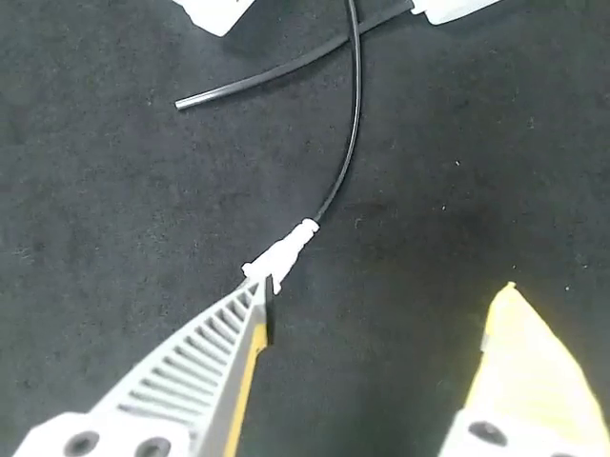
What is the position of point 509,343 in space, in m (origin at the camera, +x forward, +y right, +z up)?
(0.098, 0.048, -0.027)

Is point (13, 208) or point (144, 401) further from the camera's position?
point (13, 208)

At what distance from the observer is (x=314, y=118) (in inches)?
8.55

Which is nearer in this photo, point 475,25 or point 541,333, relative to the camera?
point 541,333

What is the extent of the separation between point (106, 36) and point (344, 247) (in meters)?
0.157

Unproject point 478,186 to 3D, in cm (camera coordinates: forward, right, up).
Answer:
(21.8, 9.2, 1.9)

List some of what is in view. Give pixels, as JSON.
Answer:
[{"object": "plug", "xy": [278, 262]}]

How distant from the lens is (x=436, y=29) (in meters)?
0.226

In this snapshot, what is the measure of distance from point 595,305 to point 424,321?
8.6 cm

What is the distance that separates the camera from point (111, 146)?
209 millimetres

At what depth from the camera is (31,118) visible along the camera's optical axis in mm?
208

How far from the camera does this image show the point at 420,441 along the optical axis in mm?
202

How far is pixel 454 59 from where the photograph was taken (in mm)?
225

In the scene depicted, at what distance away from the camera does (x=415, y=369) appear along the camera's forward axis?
0.206 m

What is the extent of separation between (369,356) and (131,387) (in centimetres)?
14.1

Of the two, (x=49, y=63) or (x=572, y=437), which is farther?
(x=49, y=63)

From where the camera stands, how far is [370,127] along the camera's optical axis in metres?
0.219

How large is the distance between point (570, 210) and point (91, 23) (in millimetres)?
258
